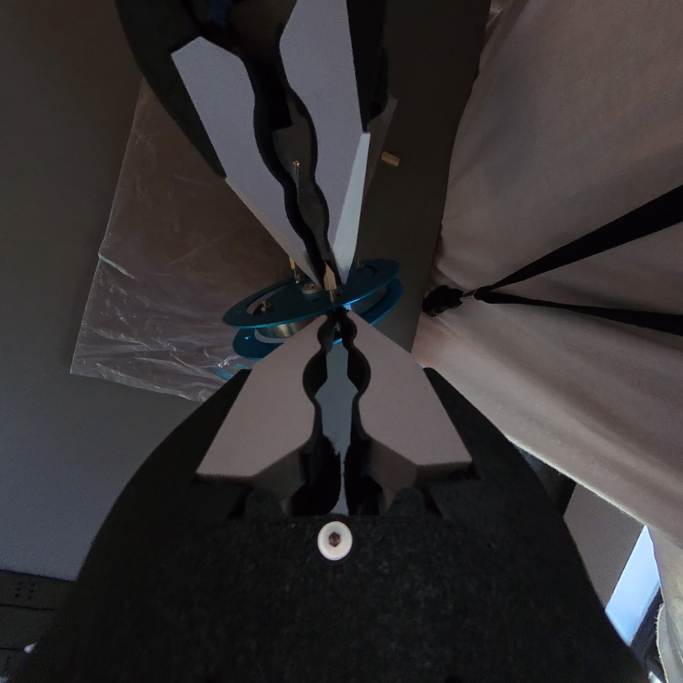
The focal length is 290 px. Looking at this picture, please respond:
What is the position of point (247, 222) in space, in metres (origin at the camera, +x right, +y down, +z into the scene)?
(-0.076, -0.096, 0.232)

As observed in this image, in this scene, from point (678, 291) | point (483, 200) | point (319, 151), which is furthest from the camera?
point (483, 200)

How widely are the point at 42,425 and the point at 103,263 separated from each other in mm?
152

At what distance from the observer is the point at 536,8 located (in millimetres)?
171

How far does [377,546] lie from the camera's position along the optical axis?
4.9cm

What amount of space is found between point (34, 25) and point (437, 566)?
1.151 ft

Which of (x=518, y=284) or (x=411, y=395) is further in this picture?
(x=518, y=284)

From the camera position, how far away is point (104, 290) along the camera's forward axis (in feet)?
0.746

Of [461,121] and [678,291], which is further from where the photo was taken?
[461,121]

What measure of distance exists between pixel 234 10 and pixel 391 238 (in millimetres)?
173

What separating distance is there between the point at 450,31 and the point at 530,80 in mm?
97

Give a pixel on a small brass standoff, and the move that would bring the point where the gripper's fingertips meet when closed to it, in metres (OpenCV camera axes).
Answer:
(329,282), offset (-0.006, -0.015, -0.008)

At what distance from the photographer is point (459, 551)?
0.159ft

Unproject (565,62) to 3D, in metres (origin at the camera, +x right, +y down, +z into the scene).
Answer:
(0.122, -0.152, 0.156)

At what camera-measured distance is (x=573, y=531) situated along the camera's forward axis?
1297 mm

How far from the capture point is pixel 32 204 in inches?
8.16

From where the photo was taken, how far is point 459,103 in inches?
9.28

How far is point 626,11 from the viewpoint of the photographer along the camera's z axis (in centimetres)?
13.1
